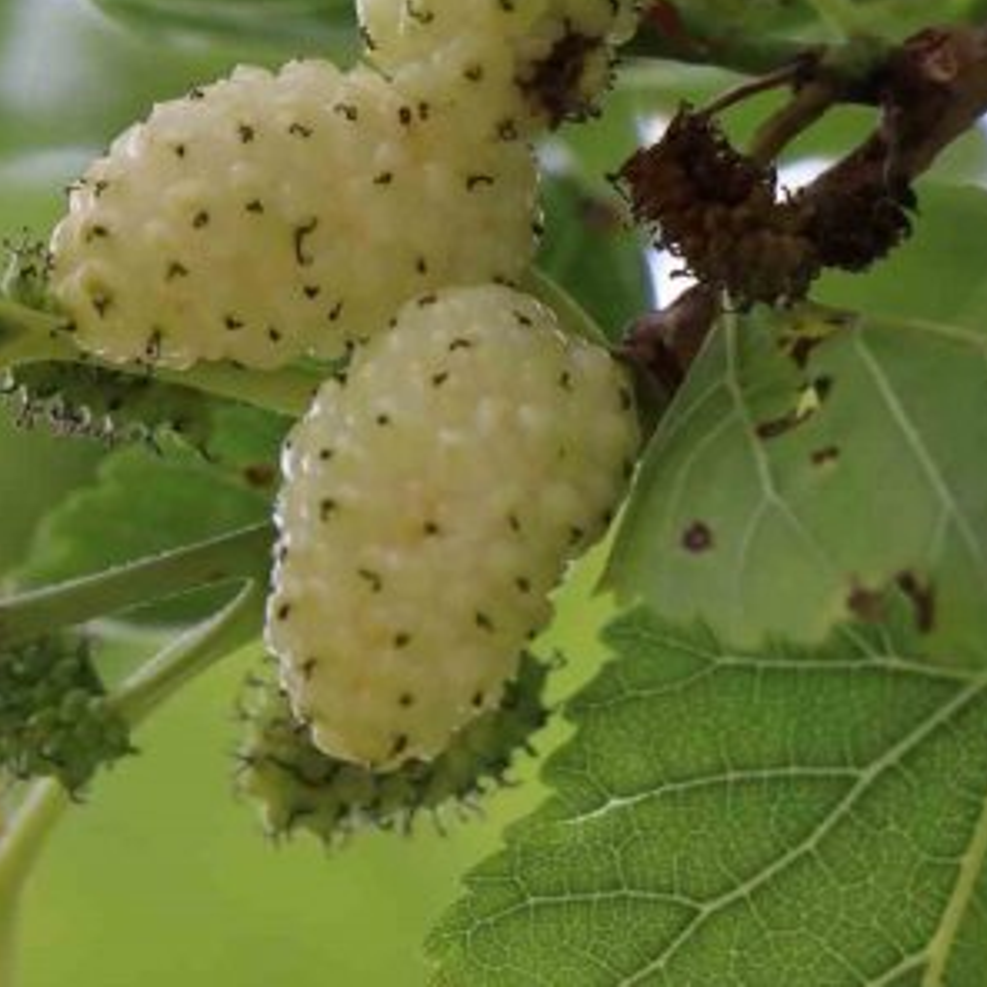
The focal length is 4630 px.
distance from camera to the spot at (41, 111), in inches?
14.7
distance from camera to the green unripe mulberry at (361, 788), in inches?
9.2
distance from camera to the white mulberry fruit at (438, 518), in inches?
8.2
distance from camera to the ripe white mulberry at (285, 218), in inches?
8.6
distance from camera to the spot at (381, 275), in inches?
8.6
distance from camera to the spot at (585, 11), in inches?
8.8
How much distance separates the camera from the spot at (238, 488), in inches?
10.4
